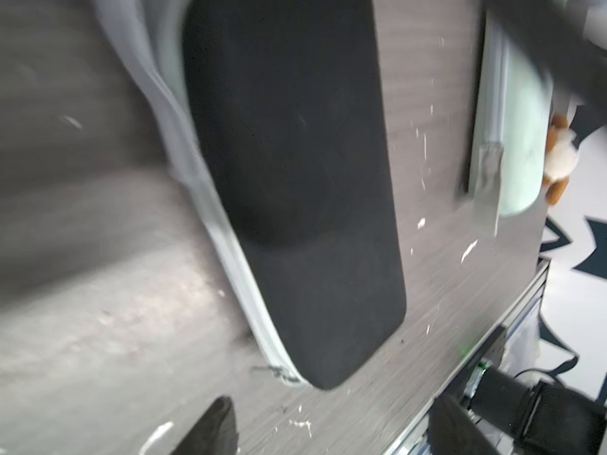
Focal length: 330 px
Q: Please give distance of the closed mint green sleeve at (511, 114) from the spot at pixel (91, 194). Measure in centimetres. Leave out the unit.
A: 26.5
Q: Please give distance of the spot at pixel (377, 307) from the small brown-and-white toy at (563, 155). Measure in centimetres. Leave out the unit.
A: 36.7
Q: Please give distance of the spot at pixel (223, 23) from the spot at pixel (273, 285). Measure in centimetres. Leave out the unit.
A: 8.4
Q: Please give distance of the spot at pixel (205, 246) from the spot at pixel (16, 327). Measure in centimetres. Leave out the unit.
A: 6.2
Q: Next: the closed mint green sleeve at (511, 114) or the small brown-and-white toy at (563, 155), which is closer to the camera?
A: closed mint green sleeve
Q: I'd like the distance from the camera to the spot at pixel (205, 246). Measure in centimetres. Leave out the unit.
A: 14.3
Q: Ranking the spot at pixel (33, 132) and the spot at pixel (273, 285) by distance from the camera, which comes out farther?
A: spot at pixel (273, 285)
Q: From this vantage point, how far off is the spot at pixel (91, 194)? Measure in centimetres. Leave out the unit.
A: 11.4
